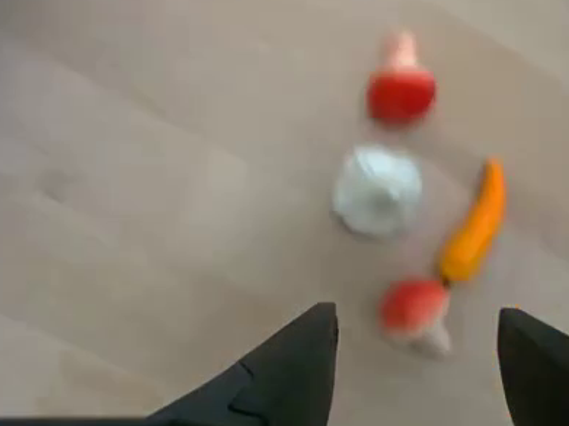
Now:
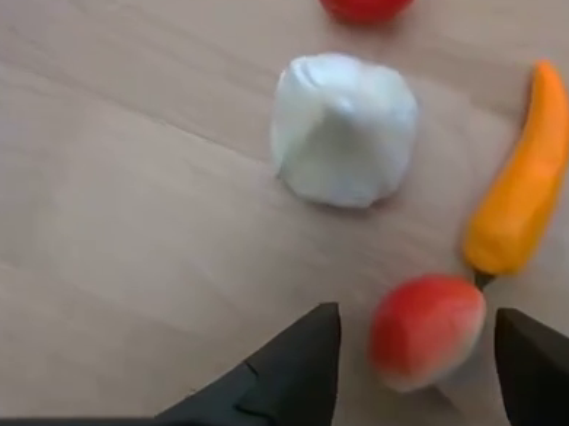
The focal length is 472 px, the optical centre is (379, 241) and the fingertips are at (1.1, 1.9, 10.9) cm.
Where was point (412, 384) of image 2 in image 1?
[407, 337]
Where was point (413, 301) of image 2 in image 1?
[410, 292]
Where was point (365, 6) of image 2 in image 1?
[397, 116]
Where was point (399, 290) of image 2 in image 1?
[401, 285]
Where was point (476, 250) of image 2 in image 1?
[446, 266]
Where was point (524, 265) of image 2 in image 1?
[471, 277]
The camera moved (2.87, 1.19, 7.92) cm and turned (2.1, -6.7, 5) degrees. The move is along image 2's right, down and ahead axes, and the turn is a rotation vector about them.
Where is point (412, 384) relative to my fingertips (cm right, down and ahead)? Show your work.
In image 1: (407, 337)
Lens distortion: small
Without the rotation = (407, 337) rotated by (-2.1, 6.7, -5) degrees = (473, 351)
Disparity in x = 473 - 412 = 61 px
Pixels from centre = 473 - 379 = 94 px
Depth = (focal length * move right - pixels from centre * move ahead) / disparity = (472 * 2.87 - 94 * 7.92) / 61 = (1354.64 - 744.48) / 61 = 610.16 / 61 = 10.0 cm
Right of the camera = (x - centre x) * depth / focal length = (412 - 379) * 10.0 / 472 = 0.7 cm
Down from the camera = (y - centre y) * depth / focal length = (384 - 241) * 10.0 / 472 = 3.0 cm
Offset = (right, down, depth) - fingertips = (0.7, 3.0, 10.0) - (1.1, 1.9, 10.9) = (-0.4, 1.1, -0.9) cm
Between the fingers? yes
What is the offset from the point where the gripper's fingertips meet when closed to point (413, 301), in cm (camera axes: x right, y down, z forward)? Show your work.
In image 1: (410, 292)
Lens distortion: small
Without the rotation = (410, 292) rotated by (-2.1, 6.7, -5) degrees = (472, 305)
Disparity in x = 472 - 413 = 59 px
Pixels from centre = 472 - 379 = 93 px
Depth = (focal length * move right - pixels from centre * move ahead) / disparity = (472 * 2.87 - 93 * 7.92) / 59 = (1354.64 - 736.56) / 59 = 618.08 / 59 = 10.5 cm
Right of the camera = (x - centre x) * depth / focal length = (413 - 379) * 10.5 / 472 = 0.8 cm
Down from the camera = (y - centre y) * depth / focal length = (301 - 241) * 10.5 / 472 = 1.3 cm
Offset = (right, down, depth) - fingertips = (0.8, 1.3, 10.5) - (1.1, 1.9, 10.9) = (-0.3, -0.6, -0.4) cm
Between the fingers? yes
